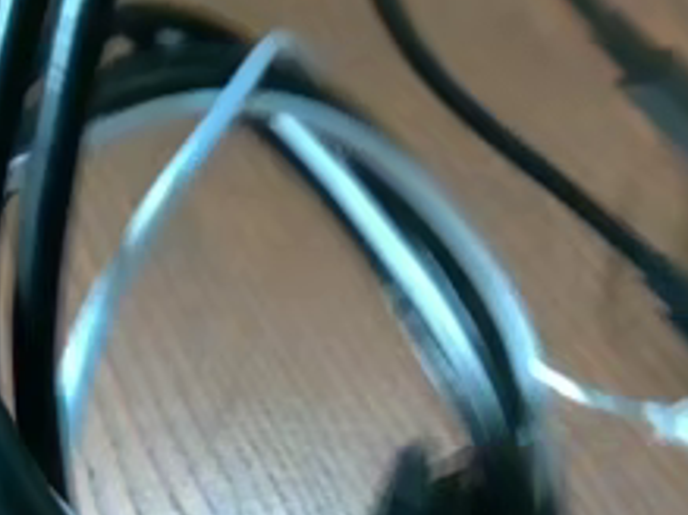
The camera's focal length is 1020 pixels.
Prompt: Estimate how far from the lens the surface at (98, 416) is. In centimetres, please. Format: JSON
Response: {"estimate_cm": 29.0}

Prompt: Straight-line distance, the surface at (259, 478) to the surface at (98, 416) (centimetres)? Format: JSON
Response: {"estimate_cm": 5.6}

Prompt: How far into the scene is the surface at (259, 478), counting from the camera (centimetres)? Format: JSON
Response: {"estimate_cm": 26.6}

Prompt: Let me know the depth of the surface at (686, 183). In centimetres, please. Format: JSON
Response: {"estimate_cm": 25.8}

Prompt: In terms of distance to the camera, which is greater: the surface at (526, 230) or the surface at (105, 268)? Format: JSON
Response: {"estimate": "surface at (105, 268)"}

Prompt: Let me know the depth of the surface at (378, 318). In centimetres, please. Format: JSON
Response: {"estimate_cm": 27.2}

